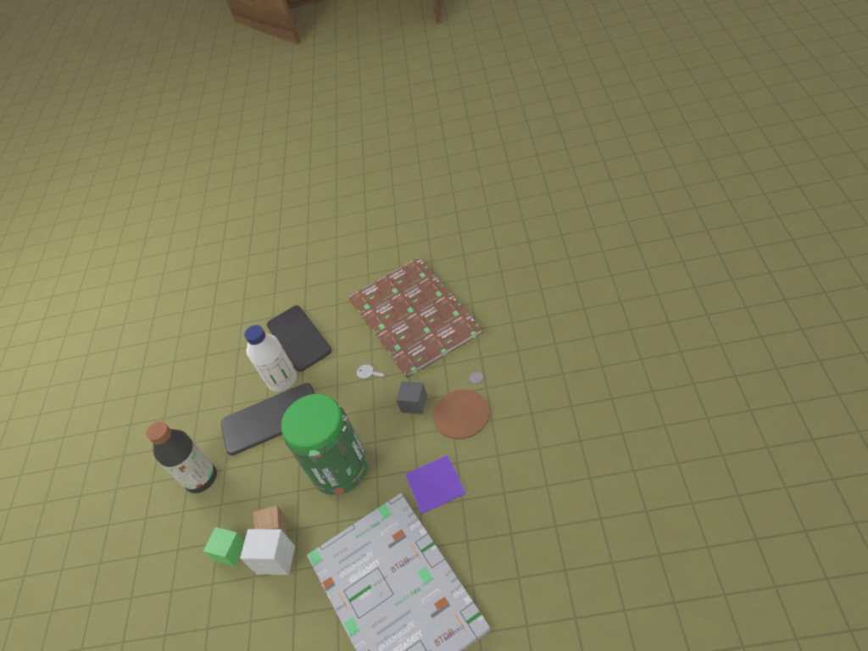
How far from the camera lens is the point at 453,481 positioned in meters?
1.018

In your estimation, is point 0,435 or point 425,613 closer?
point 425,613

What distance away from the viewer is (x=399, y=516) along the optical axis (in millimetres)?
988

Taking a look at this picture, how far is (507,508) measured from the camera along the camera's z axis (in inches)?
38.54

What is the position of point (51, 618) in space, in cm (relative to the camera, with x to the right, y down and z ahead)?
(-53.6, 41.0, 100.5)

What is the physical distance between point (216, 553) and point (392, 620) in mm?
264

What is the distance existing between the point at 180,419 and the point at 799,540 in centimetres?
92.8

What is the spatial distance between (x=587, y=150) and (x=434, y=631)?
3.130ft

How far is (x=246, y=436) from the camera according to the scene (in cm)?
113.0

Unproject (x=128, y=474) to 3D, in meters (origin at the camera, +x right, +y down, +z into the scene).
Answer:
(-0.484, 0.236, 1.137)

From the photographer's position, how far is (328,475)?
99.0cm

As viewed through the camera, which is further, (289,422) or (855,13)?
(855,13)

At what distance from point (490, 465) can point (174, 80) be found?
58.27 inches

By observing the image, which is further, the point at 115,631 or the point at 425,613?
the point at 115,631

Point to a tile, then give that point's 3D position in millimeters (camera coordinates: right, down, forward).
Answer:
[435,484], at (2, 226, 1020)

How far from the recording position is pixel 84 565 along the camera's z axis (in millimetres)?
1048

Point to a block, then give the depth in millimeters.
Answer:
[268,552], 942 millimeters

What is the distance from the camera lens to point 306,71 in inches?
72.08

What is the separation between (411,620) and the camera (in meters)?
0.896
